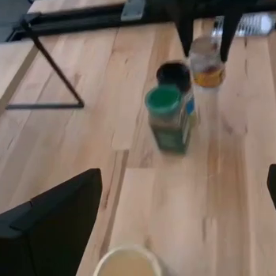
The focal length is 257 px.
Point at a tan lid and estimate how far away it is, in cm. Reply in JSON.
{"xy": [130, 262], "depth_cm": 21.1}
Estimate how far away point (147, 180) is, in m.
0.366
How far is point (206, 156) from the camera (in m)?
0.370
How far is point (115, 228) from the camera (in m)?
0.337
